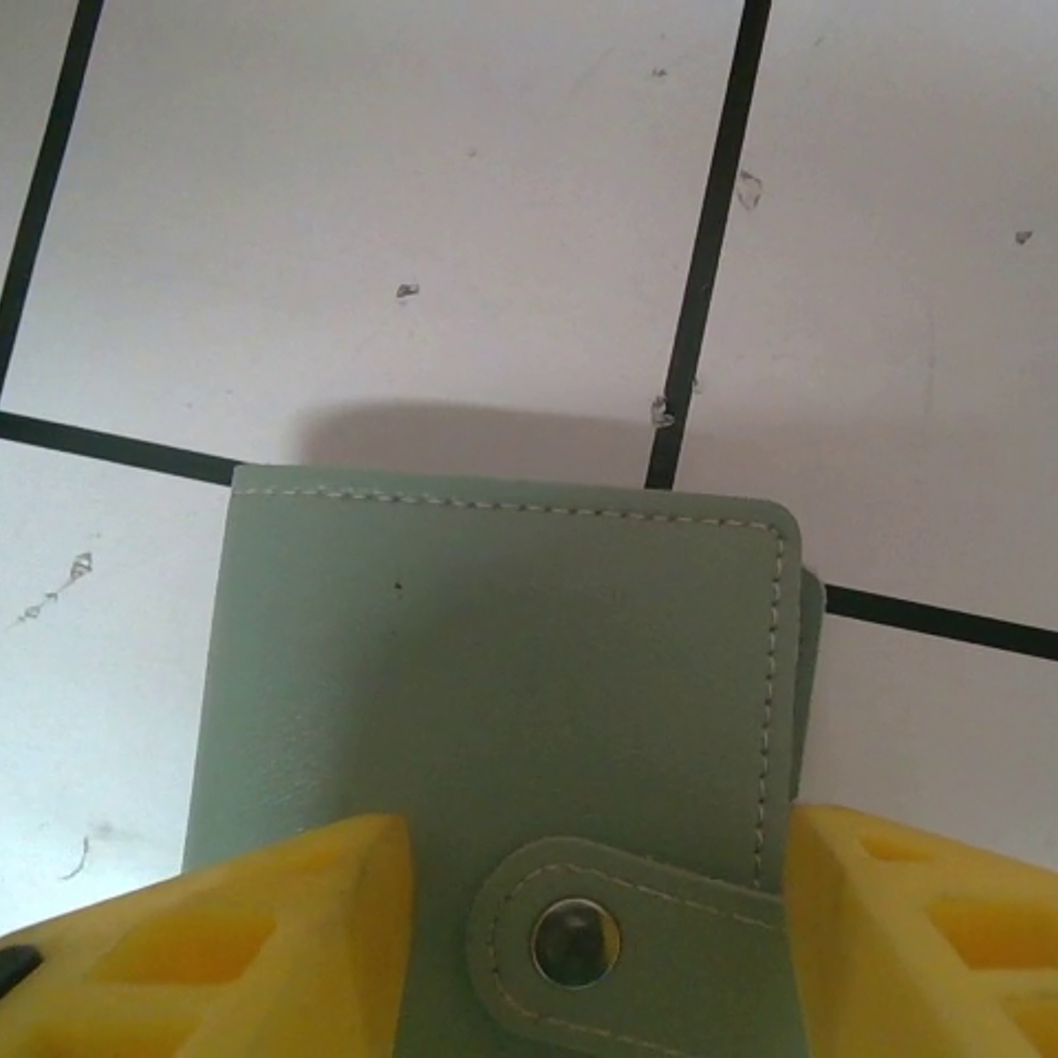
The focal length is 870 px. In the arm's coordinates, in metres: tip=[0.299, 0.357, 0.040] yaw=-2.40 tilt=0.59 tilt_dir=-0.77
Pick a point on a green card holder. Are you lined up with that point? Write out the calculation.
Green card holder: at (560, 673)
Going straight down, the gripper lands at: (596, 853)
Error right in the image: about -0.004 m
Error up in the image: about 0.020 m
Image right, in the arm's axes = (cos(yaw), sin(yaw)) = (cos(-2.40), sin(-2.40)) = (-0.737, -0.675)
Image up, in the arm's axes = (-sin(yaw), cos(yaw)) = (0.675, -0.737)
Move = error right * image right + error up * image up = -0.004 * (-0.737, -0.675) + 0.020 * (0.675, -0.737) = (0.016, -0.012) m
Goal = tip + move = (0.299, 0.357) + (0.016, -0.012) = (0.315, 0.345) m
Length of the move = sqrt(0.016^2 + (-0.012)^2) = 0.02000 m
Lined up (within 0.02 m)? 0.02000 >= 0.02, so no
